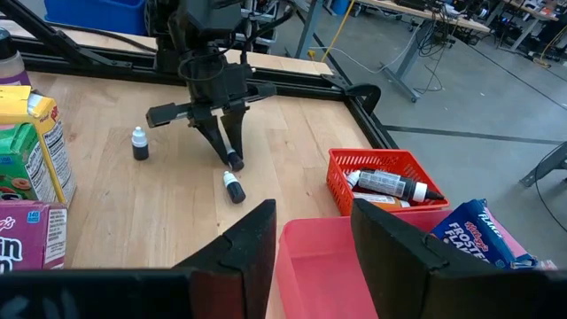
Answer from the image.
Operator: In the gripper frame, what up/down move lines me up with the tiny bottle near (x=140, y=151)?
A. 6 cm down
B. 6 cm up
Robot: A
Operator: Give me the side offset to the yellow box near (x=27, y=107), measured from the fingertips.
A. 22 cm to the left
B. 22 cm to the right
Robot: A
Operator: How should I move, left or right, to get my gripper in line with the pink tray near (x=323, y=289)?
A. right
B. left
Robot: A
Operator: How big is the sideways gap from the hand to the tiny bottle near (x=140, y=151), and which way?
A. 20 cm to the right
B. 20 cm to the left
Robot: B
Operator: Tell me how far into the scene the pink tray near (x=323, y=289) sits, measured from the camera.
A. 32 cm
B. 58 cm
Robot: A
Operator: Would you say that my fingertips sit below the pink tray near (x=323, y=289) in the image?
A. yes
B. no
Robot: B
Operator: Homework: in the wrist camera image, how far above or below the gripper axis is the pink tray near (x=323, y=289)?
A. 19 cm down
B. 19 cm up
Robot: A
